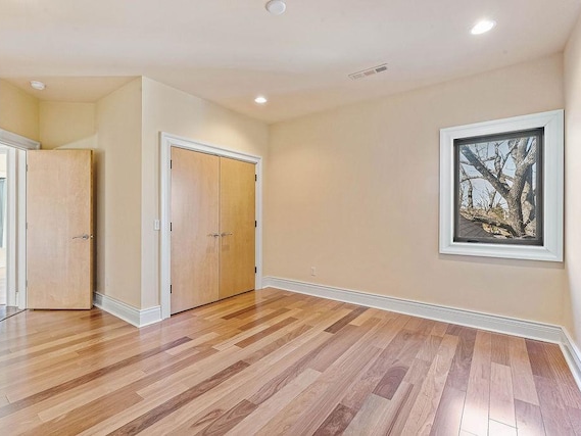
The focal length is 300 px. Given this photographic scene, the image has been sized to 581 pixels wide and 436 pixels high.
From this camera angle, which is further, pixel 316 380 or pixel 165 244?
pixel 165 244

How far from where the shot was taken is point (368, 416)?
1.85 metres

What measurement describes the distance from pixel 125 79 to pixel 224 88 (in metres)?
1.07

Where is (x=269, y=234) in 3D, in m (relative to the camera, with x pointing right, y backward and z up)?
(-0.36, -4.95, -0.27)

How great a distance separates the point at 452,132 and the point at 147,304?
12.6 ft

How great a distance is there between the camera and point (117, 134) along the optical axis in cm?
354

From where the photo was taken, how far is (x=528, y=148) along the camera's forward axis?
3.06 meters

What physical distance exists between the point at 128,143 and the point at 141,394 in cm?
261

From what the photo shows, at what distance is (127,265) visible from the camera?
341cm

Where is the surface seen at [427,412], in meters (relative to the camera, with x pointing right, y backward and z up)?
(0.84, -1.90, -1.20)

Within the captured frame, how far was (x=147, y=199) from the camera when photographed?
10.7 feet

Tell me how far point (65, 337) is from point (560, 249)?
4696 mm

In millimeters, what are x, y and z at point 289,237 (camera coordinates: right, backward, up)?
(-24, -4768, -307)

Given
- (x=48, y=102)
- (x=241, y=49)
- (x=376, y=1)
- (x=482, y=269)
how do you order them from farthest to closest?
(x=48, y=102) → (x=482, y=269) → (x=241, y=49) → (x=376, y=1)

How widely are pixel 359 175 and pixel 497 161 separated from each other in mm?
1489

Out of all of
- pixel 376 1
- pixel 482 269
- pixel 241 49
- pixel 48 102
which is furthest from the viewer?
pixel 48 102

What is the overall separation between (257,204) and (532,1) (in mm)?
3651

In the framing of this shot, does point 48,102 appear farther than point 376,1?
Yes

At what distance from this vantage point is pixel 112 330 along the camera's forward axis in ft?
9.99

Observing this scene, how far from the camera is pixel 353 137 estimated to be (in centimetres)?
411

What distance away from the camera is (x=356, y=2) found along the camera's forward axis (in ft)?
7.05

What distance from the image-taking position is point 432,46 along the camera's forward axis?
273 centimetres

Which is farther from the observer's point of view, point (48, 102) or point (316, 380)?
point (48, 102)
